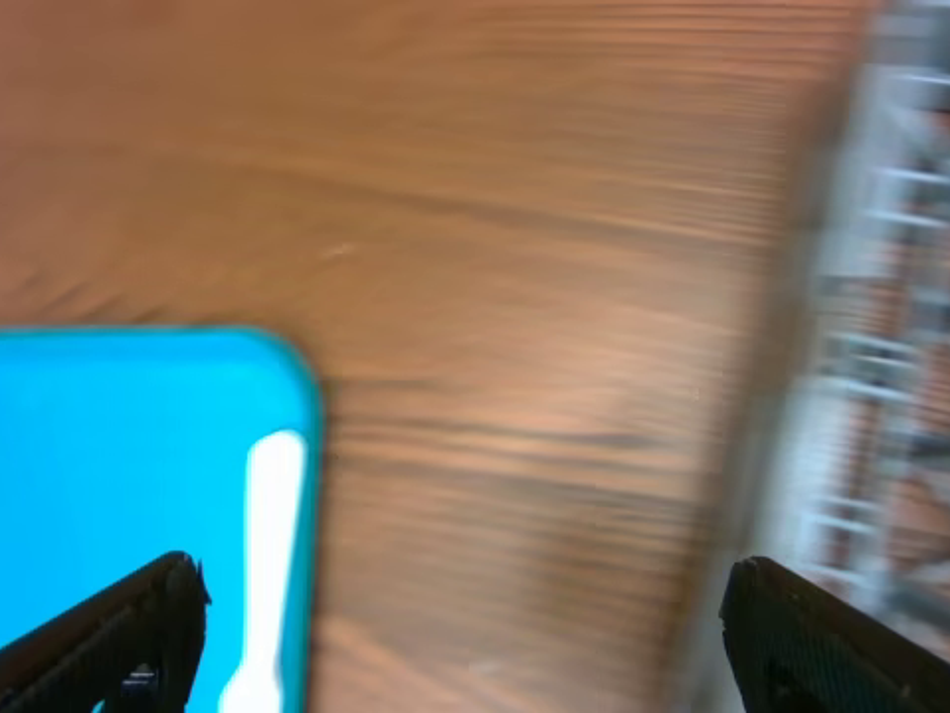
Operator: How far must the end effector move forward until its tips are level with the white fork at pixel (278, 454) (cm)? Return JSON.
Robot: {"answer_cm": 19.2}
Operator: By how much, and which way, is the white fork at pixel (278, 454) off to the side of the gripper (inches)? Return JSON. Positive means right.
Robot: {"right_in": -3.6}
